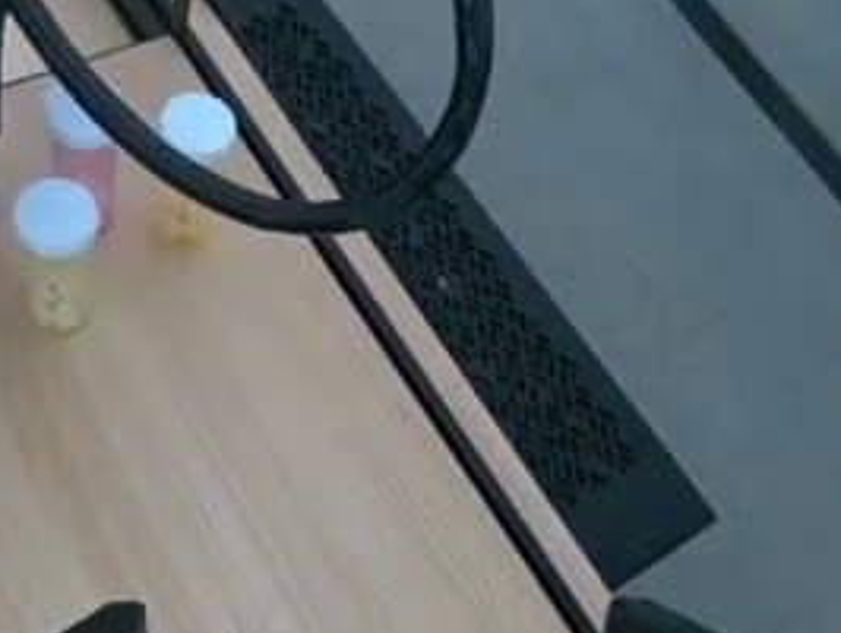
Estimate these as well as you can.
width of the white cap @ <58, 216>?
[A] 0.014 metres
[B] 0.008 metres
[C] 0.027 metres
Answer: C
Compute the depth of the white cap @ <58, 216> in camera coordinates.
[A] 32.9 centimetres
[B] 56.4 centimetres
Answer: A
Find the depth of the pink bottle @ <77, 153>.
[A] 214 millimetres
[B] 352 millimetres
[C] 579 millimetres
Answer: B
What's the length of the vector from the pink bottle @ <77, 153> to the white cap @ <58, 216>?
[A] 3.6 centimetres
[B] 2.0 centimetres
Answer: A
